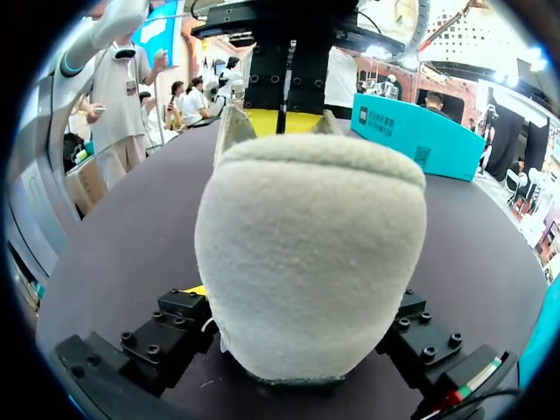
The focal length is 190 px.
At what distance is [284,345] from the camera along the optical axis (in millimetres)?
46

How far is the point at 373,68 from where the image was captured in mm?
4148

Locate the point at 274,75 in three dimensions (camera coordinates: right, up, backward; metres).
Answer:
(-0.010, 0.079, -0.082)

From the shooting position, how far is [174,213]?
20.0 centimetres

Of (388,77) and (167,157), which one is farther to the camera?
(388,77)

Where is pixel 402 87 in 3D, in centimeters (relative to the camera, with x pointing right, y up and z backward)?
(353.9, 409.4, -405.9)

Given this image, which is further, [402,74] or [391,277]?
[402,74]

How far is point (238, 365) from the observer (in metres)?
0.09

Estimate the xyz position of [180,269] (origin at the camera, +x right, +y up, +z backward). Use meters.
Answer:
(-0.102, -0.049, -0.140)

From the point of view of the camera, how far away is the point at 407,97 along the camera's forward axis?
4202 mm

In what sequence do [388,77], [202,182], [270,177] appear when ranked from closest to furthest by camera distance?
[270,177] → [202,182] → [388,77]

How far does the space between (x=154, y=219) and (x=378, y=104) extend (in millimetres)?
535

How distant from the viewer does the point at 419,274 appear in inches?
5.48

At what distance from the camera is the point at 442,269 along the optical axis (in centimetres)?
14.1

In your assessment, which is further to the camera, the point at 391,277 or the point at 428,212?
the point at 428,212

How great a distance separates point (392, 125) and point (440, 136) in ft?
0.39

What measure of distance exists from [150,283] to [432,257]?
284 mm

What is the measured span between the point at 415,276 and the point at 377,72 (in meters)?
6.69

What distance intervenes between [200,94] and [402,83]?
5.84 meters

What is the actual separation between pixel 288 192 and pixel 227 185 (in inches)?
0.60

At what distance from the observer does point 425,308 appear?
0.11 meters

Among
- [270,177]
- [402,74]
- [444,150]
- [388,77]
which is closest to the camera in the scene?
[270,177]

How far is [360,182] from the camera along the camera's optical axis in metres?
0.04
